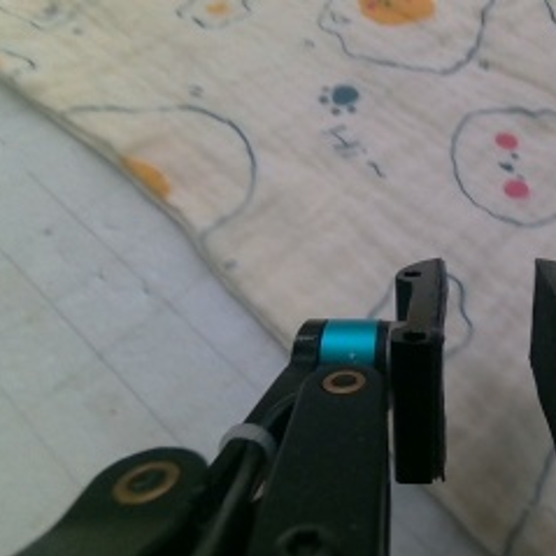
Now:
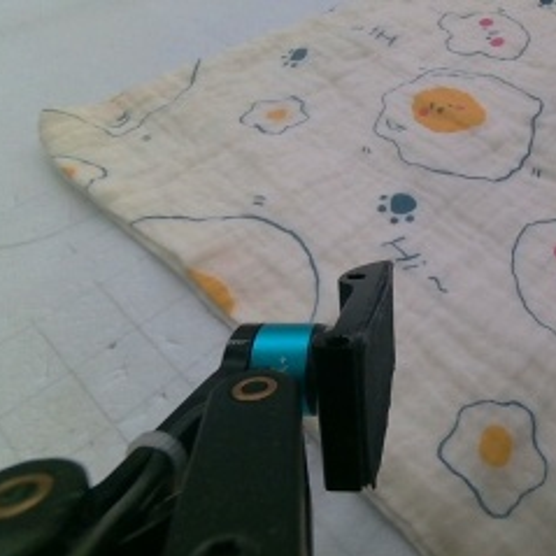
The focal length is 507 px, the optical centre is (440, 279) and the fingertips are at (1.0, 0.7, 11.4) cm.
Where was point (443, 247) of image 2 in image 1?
[383, 136]
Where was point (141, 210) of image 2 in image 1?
[73, 101]
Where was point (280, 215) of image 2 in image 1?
[218, 105]
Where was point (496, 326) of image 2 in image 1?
[431, 207]
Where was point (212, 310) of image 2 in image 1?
[149, 197]
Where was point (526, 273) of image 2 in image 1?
[466, 159]
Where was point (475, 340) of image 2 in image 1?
[410, 220]
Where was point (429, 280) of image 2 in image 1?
[367, 166]
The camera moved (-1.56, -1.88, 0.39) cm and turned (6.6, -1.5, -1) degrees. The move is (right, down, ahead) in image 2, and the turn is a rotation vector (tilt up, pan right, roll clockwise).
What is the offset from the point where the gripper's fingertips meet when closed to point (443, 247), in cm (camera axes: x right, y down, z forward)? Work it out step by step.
Same point in image 1: (383, 136)
Lens distortion: small
Without the rotation = (383, 136) rotated by (-6.6, 1.5, 1) degrees = (400, 197)
Parallax in y = 197 - 247 = -50 px
Pixels from centre = 197 - 279 = -82 px
Depth = (focal length · move down - pixels from centre · move ahead) / parallax = (507 · (-1.88) - (-82) · 0.39) / (-50) = (-953.16 - (-31.98)) / (-50) = -921.18 / (-50) = 18.4 cm
Right of the camera = (x - centre x) · depth / focal length = (443 - 440) · 18.4 / 507 = 0.1 cm
Down from the camera = (y - centre y) · depth / focal length = (247 - 279) · 18.4 / 507 = -1.2 cm
From the fingertips = (right, down, depth) - fingertips = (0.1, -1.2, 18.4) - (1.0, 0.7, 11.4) = (-0.9, -1.9, 7.0) cm
If I closed now, would that point be between the fingertips? no
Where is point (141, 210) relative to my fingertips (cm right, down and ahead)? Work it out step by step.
Same point in image 1: (73, 101)
Lens distortion: small
Without the rotation = (73, 101) rotated by (-6.6, 1.5, 1) degrees = (107, 161)
Parallax in y = 161 - 210 = -49 px
Pixels from centre = 161 - 279 = -118 px
Depth = (focal length · move down - pixels from centre · move ahead) / parallax = (507 · (-1.88) - (-118) · 0.39) / (-49) = (-953.16 - (-46.02)) / (-49) = -907.14 / (-49) = 18.5 cm
Right of the camera = (x - centre x) · depth / focal length = (141 - 440) · 18.5 / 507 = -10.9 cm
Down from the camera = (y - centre y) · depth / focal length = (210 - 279) · 18.5 / 507 = -2.5 cm
From the fingertips = (right, down, depth) - fingertips = (-10.9, -2.5, 18.5) - (1.0, 0.7, 11.4) = (-11.9, -3.2, 7.1) cm
If I closed now, would that point be between the fingertips? no
